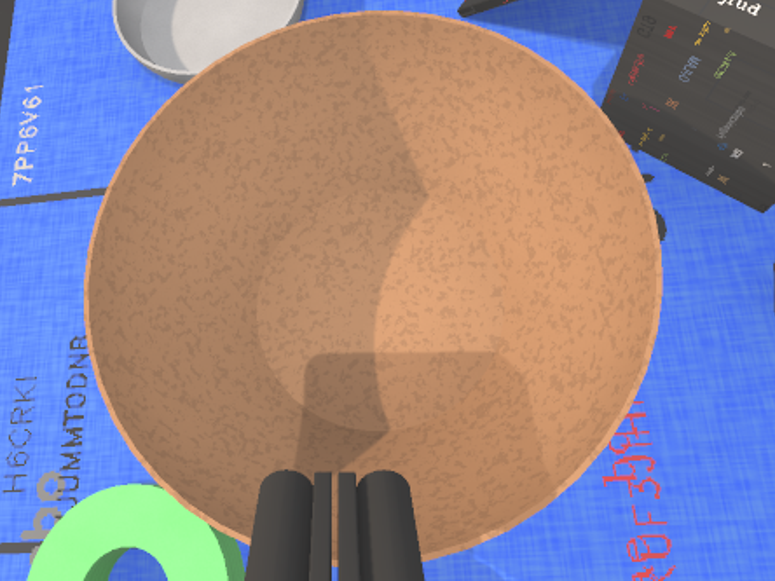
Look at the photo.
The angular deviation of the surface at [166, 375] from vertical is 29°.
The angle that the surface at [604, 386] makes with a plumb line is 23°.
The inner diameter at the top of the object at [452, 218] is 166 mm.
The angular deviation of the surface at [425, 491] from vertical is 32°.
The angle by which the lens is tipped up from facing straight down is 16°.
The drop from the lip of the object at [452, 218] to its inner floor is 62 mm.
